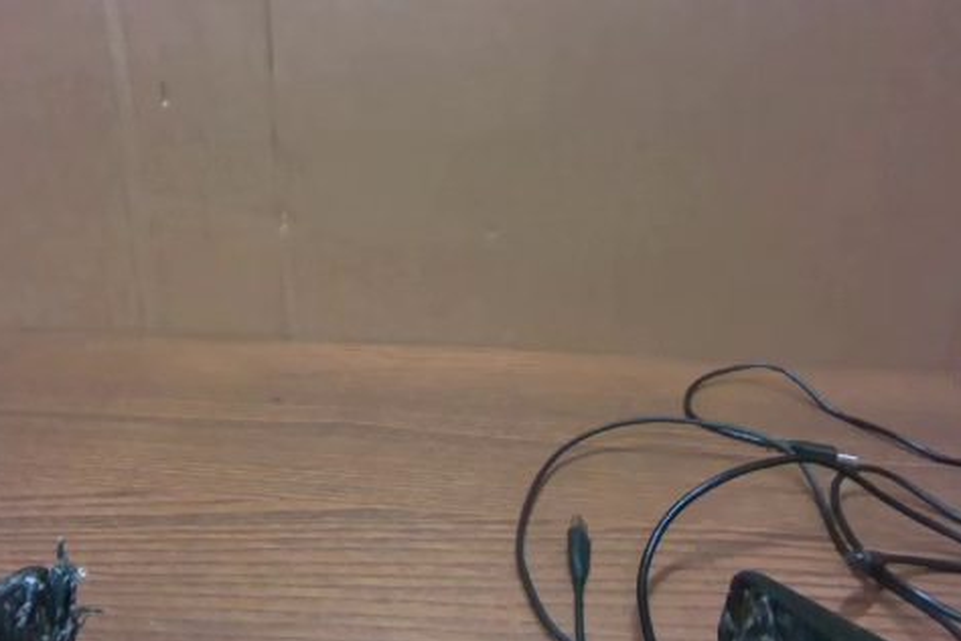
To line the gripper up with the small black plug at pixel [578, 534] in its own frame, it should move 99 millimeters right and 176 millimeters down.
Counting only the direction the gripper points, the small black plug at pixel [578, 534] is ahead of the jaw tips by 232 millimeters.
